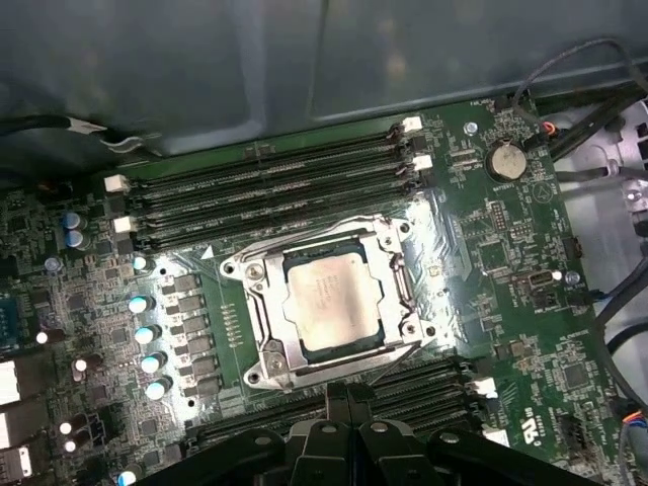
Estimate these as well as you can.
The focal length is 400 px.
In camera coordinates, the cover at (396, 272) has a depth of 207 mm.
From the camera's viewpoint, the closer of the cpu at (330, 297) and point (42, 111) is point (42, 111).
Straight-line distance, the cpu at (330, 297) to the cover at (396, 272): 37 mm.
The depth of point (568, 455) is 213 mm.
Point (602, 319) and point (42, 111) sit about 268 mm from each other.
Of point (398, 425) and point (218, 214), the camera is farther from point (218, 214).
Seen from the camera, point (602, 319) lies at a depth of 203 mm.
